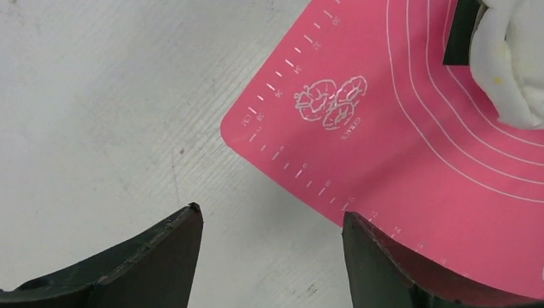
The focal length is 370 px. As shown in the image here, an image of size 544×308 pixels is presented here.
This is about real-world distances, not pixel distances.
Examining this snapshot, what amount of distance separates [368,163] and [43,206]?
0.227 metres

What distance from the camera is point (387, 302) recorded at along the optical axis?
0.083 m

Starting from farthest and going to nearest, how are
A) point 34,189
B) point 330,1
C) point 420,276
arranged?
point 34,189, point 330,1, point 420,276

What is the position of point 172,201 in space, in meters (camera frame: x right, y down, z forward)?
(-0.068, 0.033, 0.256)

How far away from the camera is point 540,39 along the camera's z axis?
0.170 m

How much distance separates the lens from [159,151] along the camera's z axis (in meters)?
0.253

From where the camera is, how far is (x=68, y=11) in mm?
248

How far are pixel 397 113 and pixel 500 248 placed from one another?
0.118 metres

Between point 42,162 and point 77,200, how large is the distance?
0.113 feet

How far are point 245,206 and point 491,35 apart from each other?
0.171m

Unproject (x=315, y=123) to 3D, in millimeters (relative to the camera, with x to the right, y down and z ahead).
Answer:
(29, -20, 245)

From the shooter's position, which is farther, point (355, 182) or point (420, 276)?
point (355, 182)

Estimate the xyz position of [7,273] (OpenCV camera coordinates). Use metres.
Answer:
(-0.192, 0.087, 0.269)

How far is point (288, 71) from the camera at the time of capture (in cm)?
24.3

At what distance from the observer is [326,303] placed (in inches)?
10.09

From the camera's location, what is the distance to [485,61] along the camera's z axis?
7.15 inches

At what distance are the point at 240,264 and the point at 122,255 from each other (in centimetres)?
17.2

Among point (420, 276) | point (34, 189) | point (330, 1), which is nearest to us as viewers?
point (420, 276)

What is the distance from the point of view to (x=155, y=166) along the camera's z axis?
0.835 ft

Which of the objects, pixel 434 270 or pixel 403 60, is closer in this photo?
pixel 434 270

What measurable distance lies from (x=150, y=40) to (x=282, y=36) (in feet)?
0.282

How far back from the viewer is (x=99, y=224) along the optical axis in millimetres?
261

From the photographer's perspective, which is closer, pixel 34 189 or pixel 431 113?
pixel 431 113
